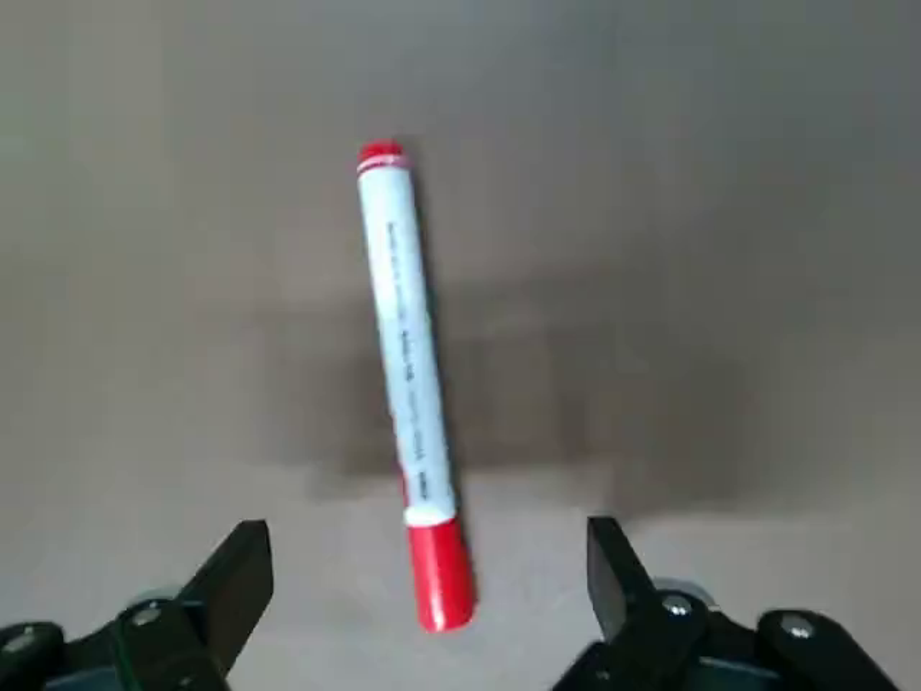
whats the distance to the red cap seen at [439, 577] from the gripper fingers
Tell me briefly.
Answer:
The red cap seen at [439, 577] sits 0.4 in from the gripper's fingertips.
